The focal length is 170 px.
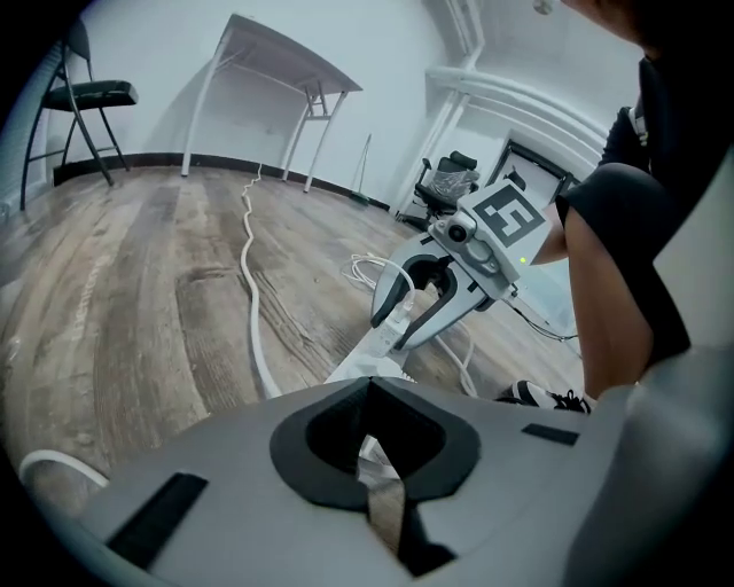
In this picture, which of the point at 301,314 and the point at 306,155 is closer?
the point at 301,314

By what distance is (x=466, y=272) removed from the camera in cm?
16.5

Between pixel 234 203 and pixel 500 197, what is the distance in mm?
662

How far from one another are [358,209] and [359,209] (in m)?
0.04

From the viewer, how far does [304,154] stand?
125.3 cm

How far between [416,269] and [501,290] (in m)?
0.09

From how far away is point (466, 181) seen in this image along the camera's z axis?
1.72 meters

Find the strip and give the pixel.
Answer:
(358, 368)

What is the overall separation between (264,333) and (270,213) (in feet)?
1.51

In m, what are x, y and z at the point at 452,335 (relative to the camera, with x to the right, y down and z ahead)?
(0.188, 0.096, 0.355)

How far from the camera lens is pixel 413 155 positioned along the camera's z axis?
7.270 ft

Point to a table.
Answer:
(287, 76)

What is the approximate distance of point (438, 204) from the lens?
5.225 ft

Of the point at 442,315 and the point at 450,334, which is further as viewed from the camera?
the point at 450,334

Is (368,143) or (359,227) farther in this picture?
(368,143)

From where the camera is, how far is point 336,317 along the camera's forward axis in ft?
0.82

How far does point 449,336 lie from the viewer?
1.127ft

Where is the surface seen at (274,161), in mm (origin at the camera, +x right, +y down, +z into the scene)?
(-765, -1082, 1126)

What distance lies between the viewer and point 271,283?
0.24 meters
